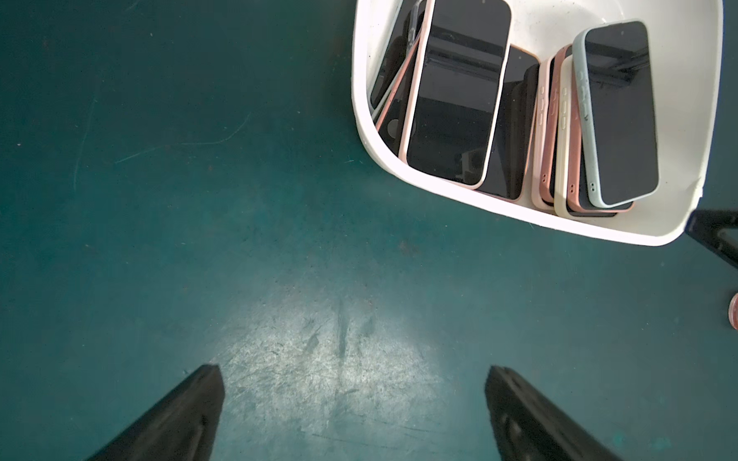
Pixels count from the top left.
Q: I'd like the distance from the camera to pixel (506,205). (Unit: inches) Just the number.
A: 8.3
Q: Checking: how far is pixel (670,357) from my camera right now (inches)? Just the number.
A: 15.2
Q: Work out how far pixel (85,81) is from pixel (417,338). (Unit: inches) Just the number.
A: 13.2
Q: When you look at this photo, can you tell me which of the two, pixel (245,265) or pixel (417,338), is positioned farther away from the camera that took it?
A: pixel (417,338)
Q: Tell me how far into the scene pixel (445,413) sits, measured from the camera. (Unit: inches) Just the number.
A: 11.2
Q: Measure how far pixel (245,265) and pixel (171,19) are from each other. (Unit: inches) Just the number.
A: 7.5
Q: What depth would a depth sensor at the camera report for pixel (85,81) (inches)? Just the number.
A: 7.7
